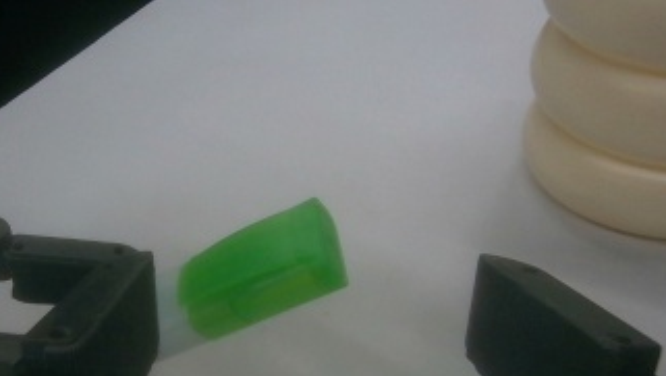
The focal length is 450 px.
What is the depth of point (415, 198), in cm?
21.8
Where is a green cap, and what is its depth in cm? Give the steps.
Location: (272, 266)
Opposite edges: (182, 304), (337, 238)
Apparent size = √((337 − 182)² + (304 − 238)²) = 168 px
Real size ≈ 4.1 cm
Distance from the camera = focal length × real size / apparent size = 450 × 4.1 / 168 = 11.0 cm
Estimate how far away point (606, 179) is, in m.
0.160
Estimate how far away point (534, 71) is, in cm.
17.3
